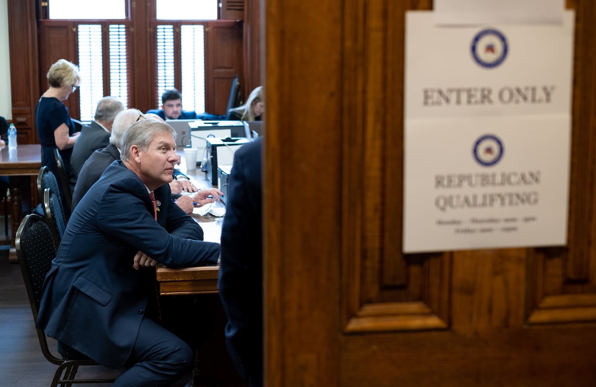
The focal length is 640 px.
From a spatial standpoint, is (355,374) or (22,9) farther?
(22,9)

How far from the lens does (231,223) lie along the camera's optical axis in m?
1.44

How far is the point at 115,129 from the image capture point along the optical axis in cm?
349

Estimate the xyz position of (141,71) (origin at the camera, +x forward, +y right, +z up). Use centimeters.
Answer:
(789, -193, 151)

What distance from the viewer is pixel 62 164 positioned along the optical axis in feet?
15.7

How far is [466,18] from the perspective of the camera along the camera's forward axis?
976mm

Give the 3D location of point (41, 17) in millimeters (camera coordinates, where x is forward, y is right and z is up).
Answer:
(7648, -3078, 2112)

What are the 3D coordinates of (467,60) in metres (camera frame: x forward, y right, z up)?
(0.98, 0.26, 0.21)

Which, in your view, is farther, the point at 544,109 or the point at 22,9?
the point at 22,9

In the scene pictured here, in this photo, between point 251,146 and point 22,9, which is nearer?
point 251,146

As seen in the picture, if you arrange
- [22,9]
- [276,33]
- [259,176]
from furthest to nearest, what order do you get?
[22,9] → [259,176] → [276,33]

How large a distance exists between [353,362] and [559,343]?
355 millimetres

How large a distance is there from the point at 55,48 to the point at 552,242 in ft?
25.2

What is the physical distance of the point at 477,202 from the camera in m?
1.02

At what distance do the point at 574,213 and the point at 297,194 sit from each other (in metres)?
0.47

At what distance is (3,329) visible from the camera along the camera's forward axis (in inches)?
158

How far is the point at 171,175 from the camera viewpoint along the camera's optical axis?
2771 millimetres

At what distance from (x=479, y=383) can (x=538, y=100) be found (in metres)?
0.47

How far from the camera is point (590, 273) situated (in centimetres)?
108

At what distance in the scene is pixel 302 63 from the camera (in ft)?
3.10

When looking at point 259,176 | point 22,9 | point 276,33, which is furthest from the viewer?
point 22,9

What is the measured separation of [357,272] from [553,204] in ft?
1.12

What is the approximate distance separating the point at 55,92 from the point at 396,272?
16.3ft
